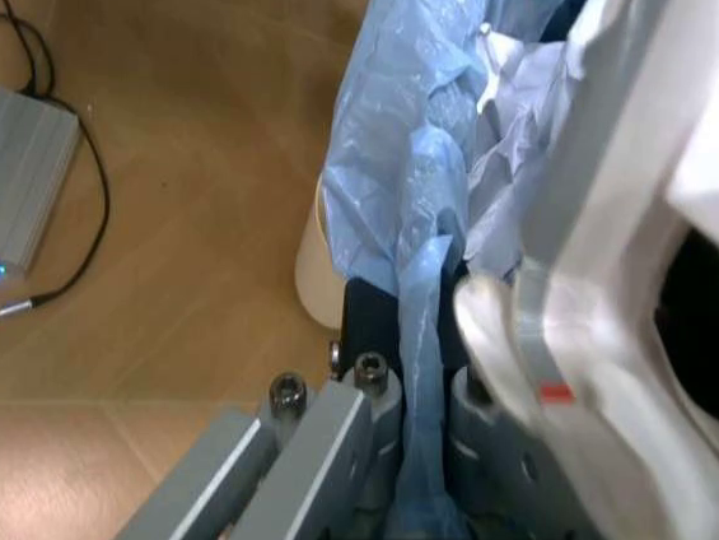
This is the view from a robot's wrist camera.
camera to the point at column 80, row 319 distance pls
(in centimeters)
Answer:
75.4 cm
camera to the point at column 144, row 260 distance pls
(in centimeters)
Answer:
82.7 cm
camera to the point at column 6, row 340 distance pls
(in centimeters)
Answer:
70.6 cm
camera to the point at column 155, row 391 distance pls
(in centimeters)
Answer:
76.6 cm
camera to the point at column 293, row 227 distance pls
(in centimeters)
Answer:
98.1 cm
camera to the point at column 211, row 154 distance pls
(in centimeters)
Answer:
95.5 cm
